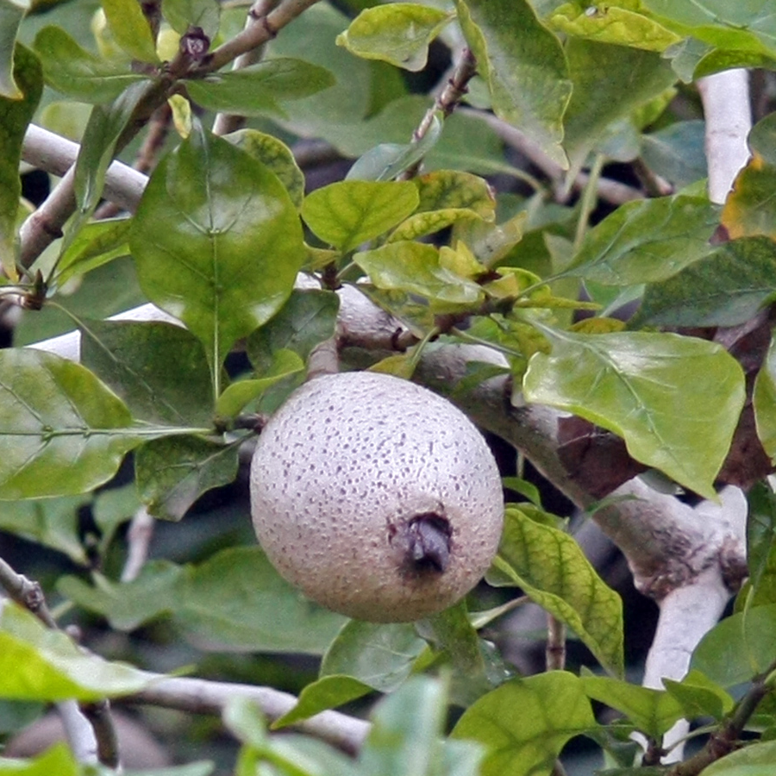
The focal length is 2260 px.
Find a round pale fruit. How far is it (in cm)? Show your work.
Position in the image: (376, 497)
Edges: (274, 414), (477, 581)
Size in pixels = √((477 - 274)² + (581 - 414)²) = 263 px
Physical size ≈ 7.2 cm
Distance = focal length × physical size / size in pixels = 2260 × 7.2 / 263 = 61.9 cm
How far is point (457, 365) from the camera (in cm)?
72.4
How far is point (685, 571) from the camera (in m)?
0.816
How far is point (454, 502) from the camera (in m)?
0.610
